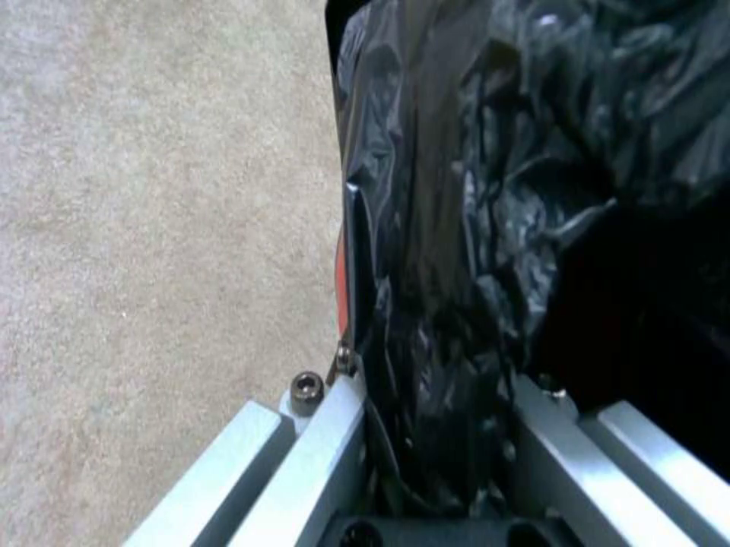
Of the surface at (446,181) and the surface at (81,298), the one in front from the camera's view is the surface at (446,181).
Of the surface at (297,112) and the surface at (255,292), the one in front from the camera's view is the surface at (255,292).
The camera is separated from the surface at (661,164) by 8.3 cm.
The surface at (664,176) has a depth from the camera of 8.4 cm.
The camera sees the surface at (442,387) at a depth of 9.3 cm.
